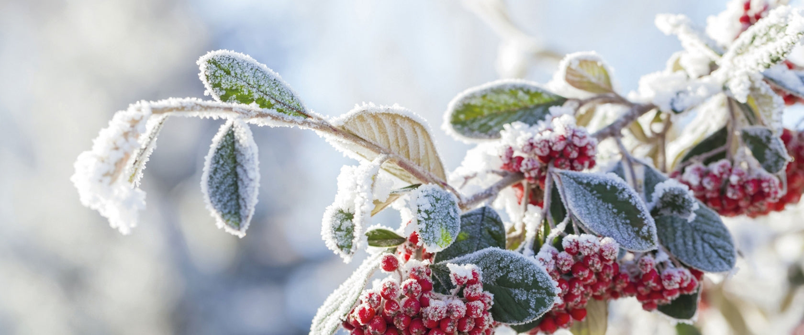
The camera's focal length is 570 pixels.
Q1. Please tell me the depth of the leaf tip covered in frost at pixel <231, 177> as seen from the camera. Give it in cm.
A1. 18.1 centimeters.

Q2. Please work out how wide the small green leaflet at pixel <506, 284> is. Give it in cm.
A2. 2.5 centimeters.

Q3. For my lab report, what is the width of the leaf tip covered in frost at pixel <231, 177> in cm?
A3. 1.8 centimeters.

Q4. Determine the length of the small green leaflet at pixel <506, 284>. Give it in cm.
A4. 4.4 centimeters.

